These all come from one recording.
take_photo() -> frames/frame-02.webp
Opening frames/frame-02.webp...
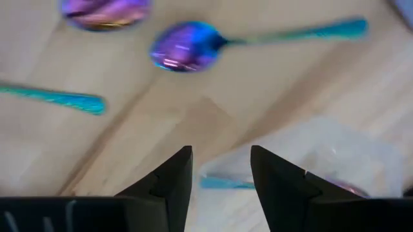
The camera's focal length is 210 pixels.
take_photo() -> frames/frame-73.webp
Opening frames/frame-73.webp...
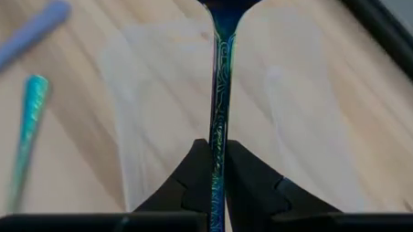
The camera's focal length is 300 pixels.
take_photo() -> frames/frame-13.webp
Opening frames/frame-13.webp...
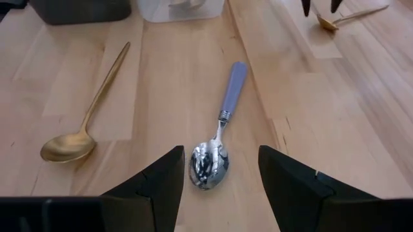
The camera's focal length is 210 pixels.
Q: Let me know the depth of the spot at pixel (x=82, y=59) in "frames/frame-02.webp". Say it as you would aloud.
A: Nineteen centimetres
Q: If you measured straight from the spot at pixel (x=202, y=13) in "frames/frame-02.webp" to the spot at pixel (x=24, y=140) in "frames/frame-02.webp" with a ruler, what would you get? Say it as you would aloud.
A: Twenty-three centimetres
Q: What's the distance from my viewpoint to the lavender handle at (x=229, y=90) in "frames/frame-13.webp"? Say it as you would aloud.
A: Twenty-three centimetres
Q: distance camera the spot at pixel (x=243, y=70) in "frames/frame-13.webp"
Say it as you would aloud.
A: Twenty-five centimetres
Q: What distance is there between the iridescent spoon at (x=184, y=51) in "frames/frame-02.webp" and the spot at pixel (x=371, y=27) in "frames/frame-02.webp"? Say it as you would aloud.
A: Nineteen centimetres
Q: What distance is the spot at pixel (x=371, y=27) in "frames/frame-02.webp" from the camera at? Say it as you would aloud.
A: Twenty centimetres
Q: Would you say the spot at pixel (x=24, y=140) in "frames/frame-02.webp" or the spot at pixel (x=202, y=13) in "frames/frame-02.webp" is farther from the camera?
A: The spot at pixel (x=24, y=140) in "frames/frame-02.webp"
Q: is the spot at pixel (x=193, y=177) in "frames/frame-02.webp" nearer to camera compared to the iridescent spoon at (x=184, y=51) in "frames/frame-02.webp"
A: No
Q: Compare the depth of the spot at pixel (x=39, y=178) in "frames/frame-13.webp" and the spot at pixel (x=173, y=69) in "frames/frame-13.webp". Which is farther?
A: The spot at pixel (x=173, y=69) in "frames/frame-13.webp"
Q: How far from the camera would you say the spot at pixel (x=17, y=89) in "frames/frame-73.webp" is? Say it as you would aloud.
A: Twenty-four centimetres
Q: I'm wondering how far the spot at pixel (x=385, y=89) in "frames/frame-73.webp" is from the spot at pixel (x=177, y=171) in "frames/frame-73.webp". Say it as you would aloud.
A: Twenty-six centimetres
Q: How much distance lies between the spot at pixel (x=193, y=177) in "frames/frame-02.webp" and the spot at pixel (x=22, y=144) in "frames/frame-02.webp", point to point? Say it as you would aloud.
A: Nineteen centimetres
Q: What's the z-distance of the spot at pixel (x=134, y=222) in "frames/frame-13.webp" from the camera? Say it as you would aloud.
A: Four centimetres
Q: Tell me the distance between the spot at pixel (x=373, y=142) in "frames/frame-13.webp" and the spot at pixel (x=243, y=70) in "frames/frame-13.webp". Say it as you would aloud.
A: Sixteen centimetres
